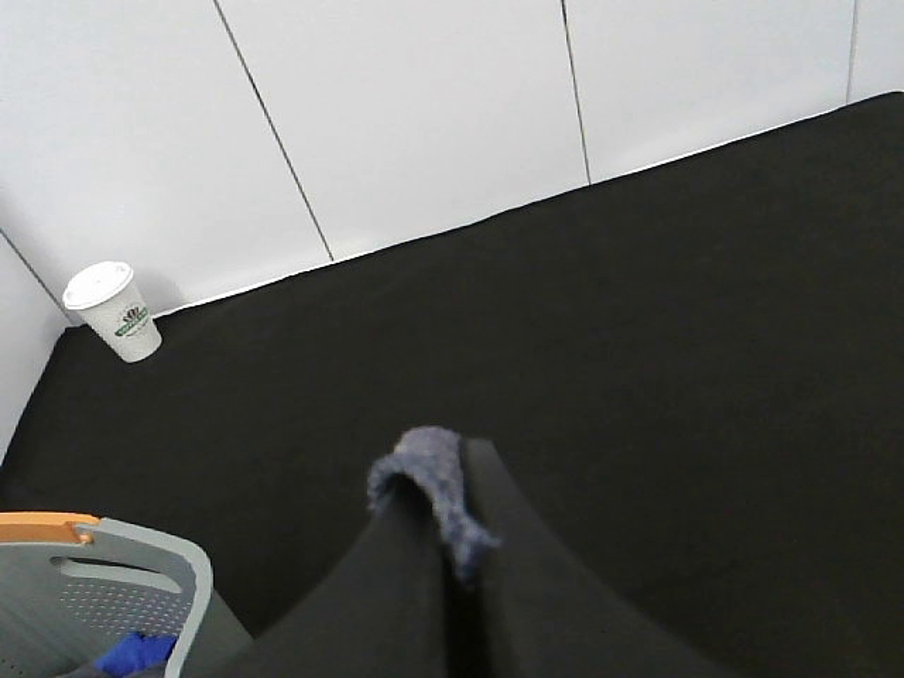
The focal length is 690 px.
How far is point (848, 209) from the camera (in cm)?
81.6
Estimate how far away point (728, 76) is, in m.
0.979
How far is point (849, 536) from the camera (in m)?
0.526
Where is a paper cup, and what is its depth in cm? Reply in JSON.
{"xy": [105, 295], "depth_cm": 89.9}
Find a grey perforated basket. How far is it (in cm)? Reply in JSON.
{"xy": [115, 579], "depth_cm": 51.2}
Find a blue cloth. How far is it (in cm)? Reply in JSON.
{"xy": [136, 653], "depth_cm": 55.0}
